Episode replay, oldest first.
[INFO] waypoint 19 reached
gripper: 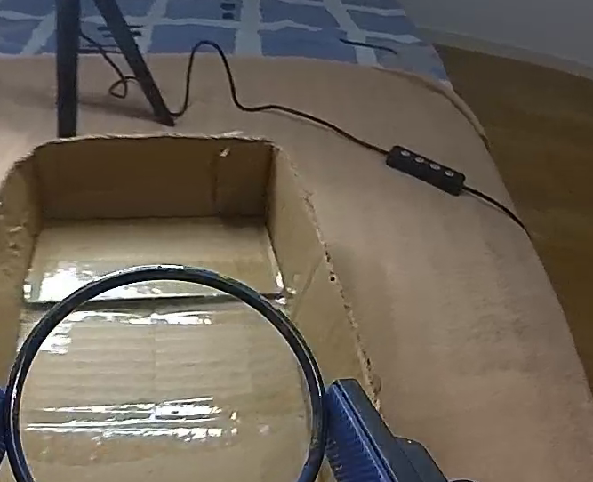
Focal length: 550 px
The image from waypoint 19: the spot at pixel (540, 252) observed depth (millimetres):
967
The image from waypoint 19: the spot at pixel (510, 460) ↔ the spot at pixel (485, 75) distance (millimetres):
1500
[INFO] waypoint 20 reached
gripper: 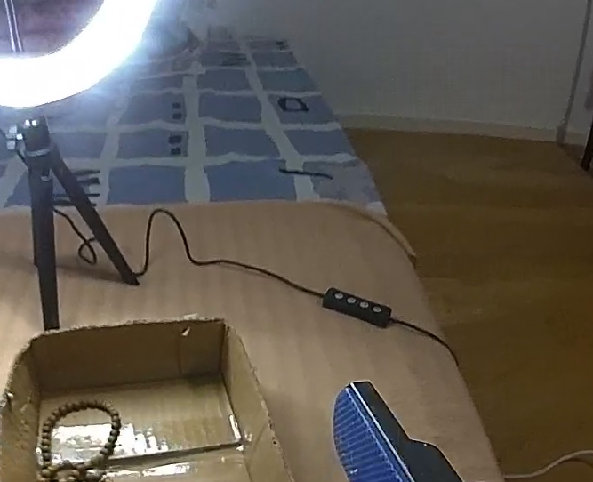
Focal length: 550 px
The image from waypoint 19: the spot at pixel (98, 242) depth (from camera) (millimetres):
332
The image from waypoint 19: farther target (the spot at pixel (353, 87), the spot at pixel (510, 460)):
spot at pixel (353, 87)
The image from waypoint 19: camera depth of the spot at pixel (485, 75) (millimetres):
1552
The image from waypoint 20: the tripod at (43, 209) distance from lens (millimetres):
440
